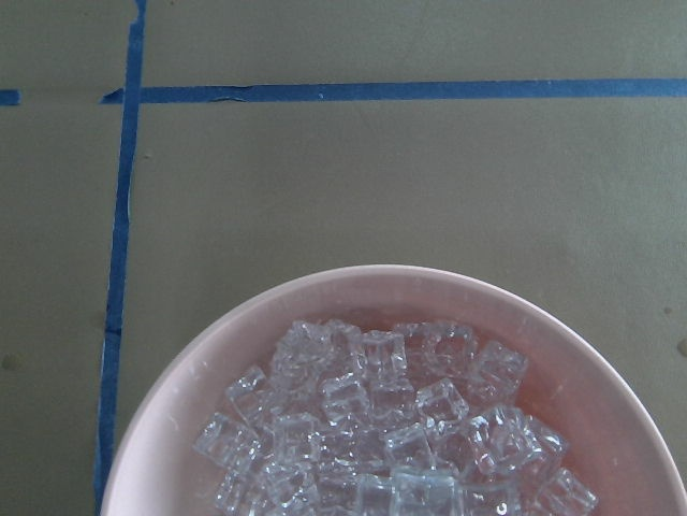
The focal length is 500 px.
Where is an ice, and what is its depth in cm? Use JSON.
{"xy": [406, 446], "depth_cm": 21.8}
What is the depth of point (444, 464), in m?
0.215
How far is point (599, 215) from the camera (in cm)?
27.2
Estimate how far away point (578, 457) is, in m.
0.209
